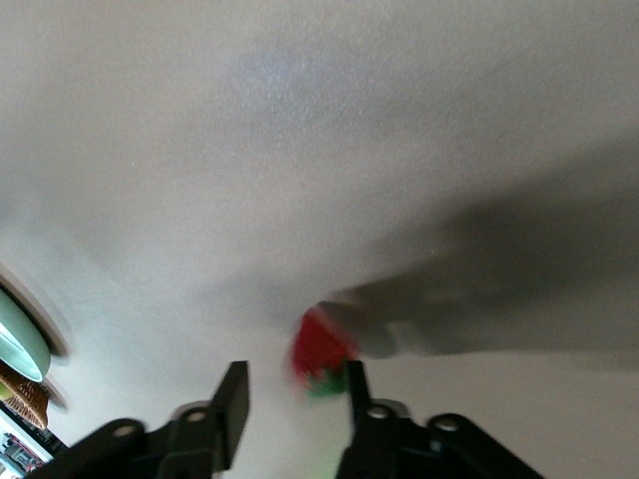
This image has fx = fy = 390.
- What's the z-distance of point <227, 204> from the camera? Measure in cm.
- Approximately 17.8 cm.
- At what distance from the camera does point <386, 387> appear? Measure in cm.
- Approximately 19.6 cm.
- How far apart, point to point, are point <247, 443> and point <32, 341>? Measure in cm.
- Approximately 28.9 cm.
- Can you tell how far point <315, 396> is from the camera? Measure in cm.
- Approximately 17.1 cm.
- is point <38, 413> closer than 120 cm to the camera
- Yes.
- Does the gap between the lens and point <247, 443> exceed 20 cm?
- Yes.
